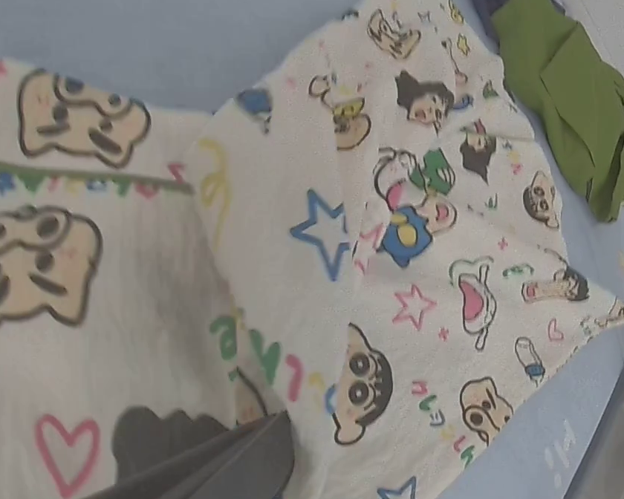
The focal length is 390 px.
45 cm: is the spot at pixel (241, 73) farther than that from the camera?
no
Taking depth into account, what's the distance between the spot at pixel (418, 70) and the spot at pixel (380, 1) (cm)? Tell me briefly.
Estimated: 8.3 cm.
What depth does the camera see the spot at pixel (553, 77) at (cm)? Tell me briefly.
About 33.3 cm from the camera.
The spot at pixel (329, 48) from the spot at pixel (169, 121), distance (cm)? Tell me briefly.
roughly 10.4 cm
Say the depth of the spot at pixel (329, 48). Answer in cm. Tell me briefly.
Roughly 21.3 cm from the viewpoint.
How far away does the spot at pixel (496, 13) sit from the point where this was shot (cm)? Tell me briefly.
Its depth is about 35.6 cm.
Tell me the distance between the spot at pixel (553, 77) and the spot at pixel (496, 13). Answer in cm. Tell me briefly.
Just about 10.2 cm.
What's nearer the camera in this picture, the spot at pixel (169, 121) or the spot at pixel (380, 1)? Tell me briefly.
Should be the spot at pixel (169, 121).
